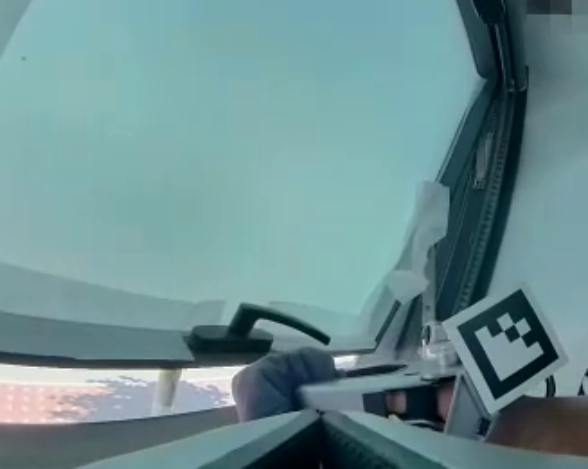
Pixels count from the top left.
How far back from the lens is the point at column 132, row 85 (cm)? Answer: 20.1 cm.
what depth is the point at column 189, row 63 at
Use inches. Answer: 8.9 in.
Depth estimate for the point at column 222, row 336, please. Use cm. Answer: 29.4 cm.
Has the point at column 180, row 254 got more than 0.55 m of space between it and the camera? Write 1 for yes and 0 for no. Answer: 0
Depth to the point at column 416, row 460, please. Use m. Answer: 0.056 m.
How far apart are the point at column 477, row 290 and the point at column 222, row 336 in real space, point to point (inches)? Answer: 20.5 in.
